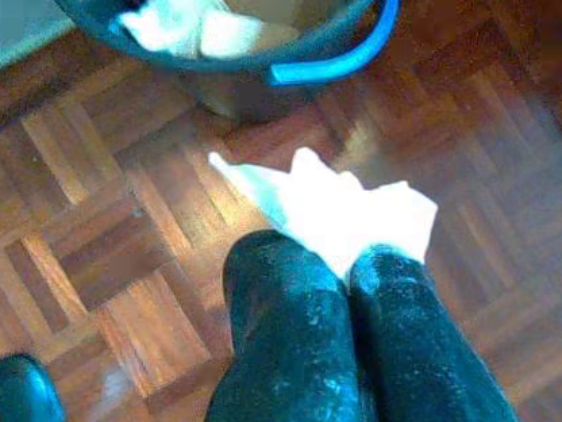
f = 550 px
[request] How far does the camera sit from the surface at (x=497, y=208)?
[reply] 661mm
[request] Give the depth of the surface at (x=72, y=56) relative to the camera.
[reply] 693mm
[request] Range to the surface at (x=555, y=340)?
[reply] 646mm
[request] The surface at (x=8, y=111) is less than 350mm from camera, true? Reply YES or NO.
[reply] NO
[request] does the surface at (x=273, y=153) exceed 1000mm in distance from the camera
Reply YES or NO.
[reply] NO
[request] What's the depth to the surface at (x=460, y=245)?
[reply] 660mm
